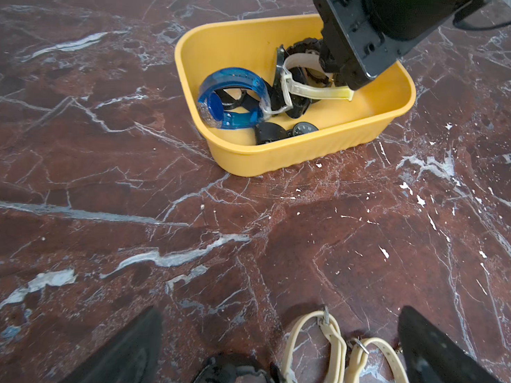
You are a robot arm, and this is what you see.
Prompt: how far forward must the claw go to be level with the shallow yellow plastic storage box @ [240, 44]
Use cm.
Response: 26.0 centimetres

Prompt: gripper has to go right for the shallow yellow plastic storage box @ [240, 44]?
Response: Nope

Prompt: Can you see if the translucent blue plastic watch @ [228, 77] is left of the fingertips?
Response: Yep

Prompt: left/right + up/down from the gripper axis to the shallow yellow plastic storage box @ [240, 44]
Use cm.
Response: Left 4.9 centimetres; up 10.7 centimetres

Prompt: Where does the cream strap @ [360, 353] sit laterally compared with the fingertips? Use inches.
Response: Right 2.5 inches

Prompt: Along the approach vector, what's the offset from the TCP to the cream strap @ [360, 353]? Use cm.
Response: 4.8 centimetres

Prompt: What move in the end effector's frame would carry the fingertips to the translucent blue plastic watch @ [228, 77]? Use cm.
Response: Left 5.0 centimetres; up 7.6 centimetres; forward 18.0 centimetres

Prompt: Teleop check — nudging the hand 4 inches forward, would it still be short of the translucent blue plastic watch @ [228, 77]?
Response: Yep

